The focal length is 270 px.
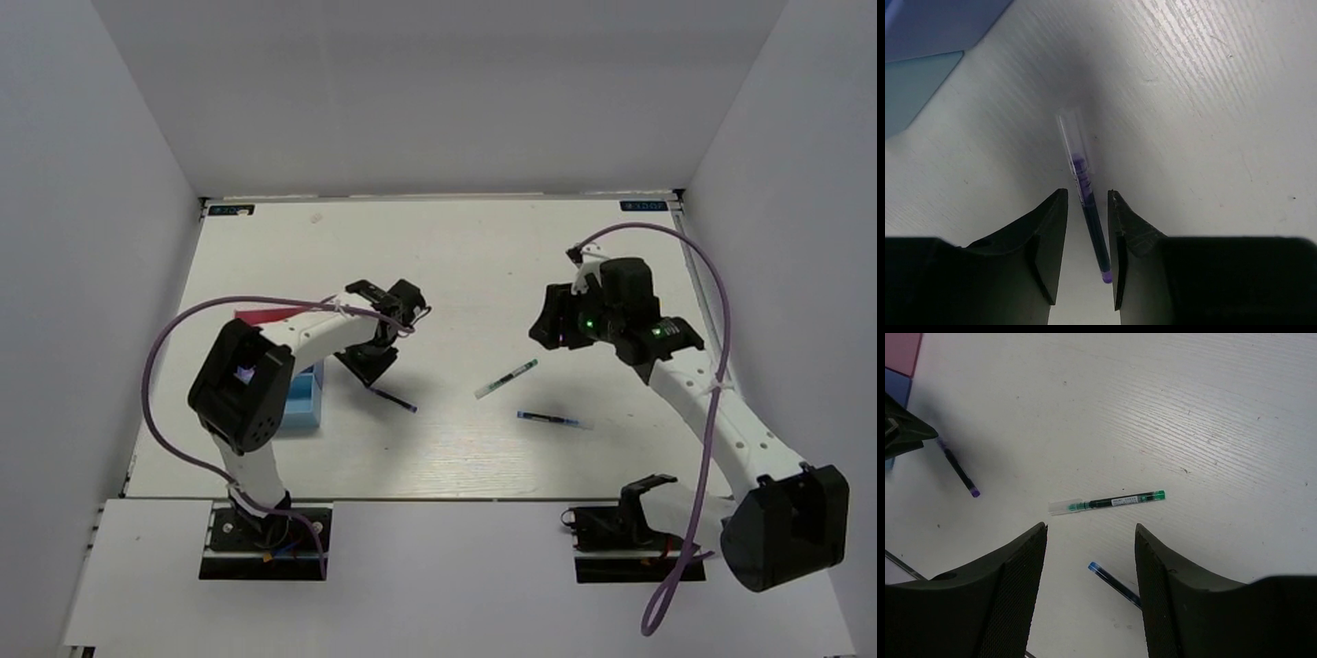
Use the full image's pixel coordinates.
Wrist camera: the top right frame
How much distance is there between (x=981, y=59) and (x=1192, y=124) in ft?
0.417

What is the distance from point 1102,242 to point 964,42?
0.508 feet

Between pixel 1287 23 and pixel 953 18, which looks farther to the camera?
pixel 1287 23

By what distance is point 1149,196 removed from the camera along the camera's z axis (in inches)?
7.19

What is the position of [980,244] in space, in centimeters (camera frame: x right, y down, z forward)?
(-3.2, 2.2, 7.3)

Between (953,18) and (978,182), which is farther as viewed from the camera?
(978,182)

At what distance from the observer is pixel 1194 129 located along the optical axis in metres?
0.159

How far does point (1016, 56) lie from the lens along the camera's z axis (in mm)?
146

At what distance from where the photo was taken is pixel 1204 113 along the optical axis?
15.4cm

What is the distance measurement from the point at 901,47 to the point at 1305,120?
199 millimetres

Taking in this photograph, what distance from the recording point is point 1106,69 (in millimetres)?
146

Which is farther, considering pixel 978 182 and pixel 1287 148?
pixel 978 182

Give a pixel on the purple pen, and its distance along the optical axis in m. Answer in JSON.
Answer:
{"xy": [1085, 196], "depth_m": 0.181}

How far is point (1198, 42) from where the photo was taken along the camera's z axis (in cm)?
13.7

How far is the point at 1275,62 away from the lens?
0.139 m

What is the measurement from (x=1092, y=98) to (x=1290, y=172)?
13.4 cm

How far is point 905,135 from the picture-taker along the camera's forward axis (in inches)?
6.83

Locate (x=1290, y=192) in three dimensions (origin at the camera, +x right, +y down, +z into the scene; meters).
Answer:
(0.129, 0.018, 0.174)
